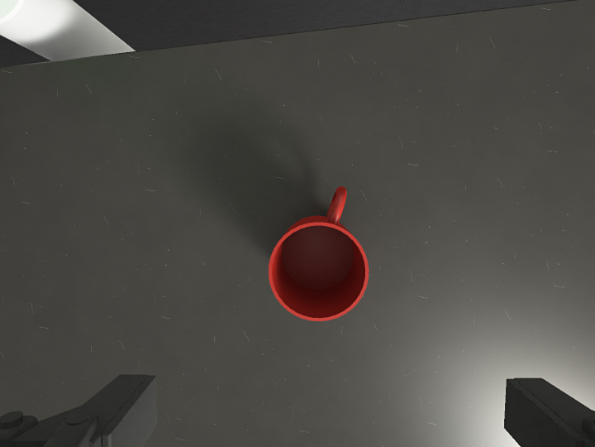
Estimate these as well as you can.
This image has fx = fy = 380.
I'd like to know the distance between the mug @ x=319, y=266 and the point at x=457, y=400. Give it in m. approximately 0.232 metres
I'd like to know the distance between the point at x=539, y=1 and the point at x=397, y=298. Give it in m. approximately 1.180 metres
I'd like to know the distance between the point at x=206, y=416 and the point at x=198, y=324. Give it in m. approximately 0.117 metres
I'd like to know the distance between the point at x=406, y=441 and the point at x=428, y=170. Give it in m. approximately 0.328 metres
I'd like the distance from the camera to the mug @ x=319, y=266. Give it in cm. approximately 44.7 centimetres
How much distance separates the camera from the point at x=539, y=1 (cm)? approximately 113.0 centimetres
